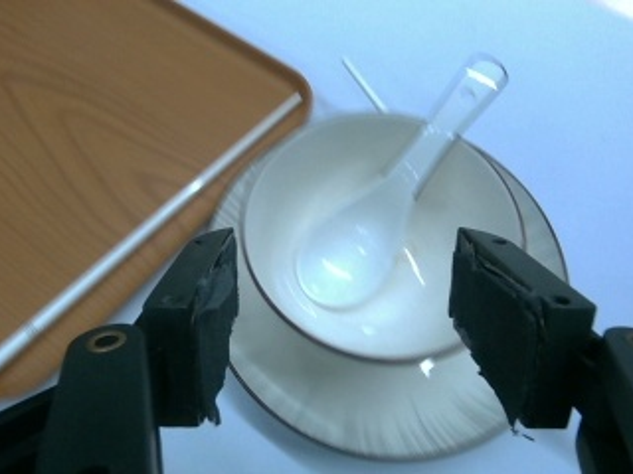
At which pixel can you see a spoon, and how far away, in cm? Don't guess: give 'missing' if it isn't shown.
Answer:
374,228, 21cm
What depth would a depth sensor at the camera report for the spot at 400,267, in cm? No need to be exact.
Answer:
The camera depth at the spot at 400,267 is 23cm.
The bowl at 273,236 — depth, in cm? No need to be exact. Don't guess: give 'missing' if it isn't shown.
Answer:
From where the picture was taken, the bowl at 273,236 is about 21cm away.
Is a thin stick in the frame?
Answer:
Yes.
